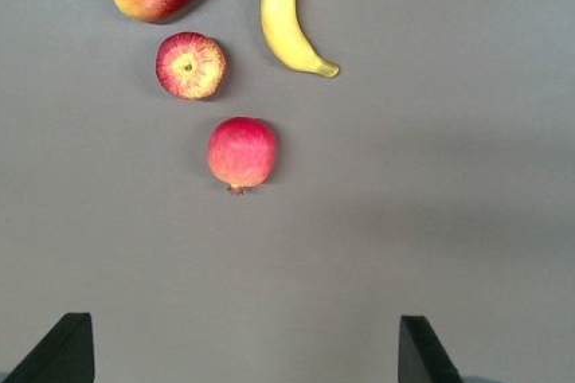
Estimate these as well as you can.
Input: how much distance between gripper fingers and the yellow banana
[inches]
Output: 17.3in
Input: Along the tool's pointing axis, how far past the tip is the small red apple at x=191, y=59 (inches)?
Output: 15.6in
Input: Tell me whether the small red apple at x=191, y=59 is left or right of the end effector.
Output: Left
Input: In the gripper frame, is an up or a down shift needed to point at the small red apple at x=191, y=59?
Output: Up
